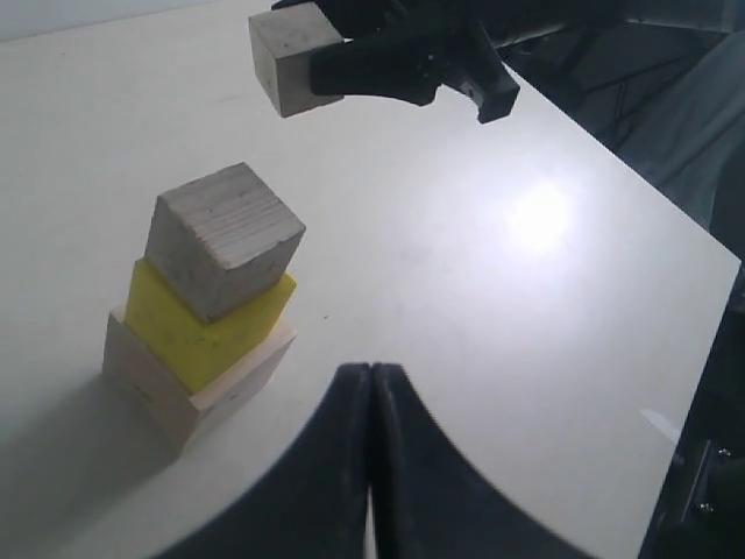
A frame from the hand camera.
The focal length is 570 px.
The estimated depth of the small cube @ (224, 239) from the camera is 0.257 meters.
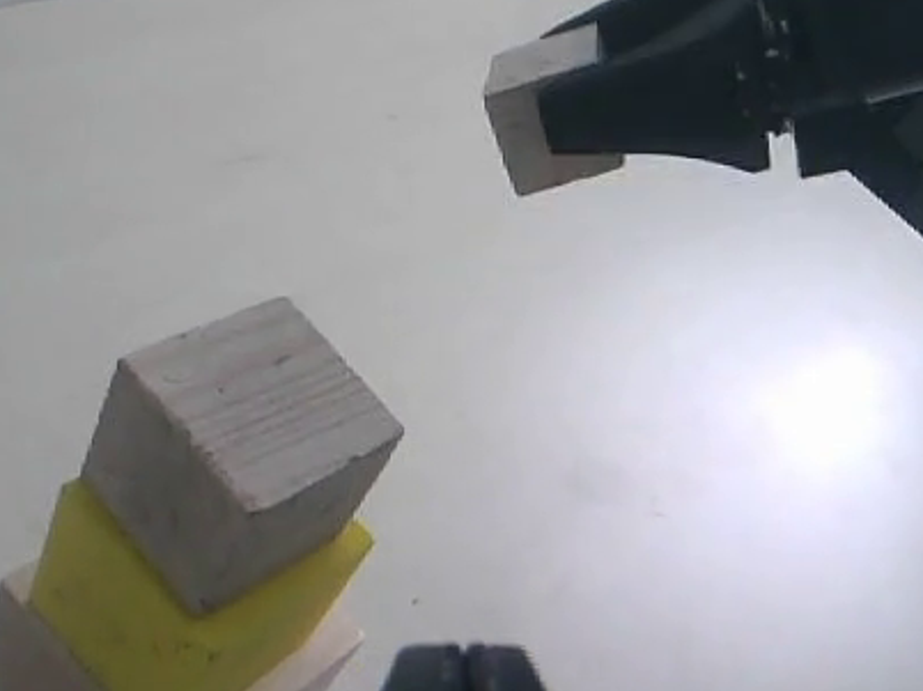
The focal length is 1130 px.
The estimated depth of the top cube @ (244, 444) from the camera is 0.254 meters.
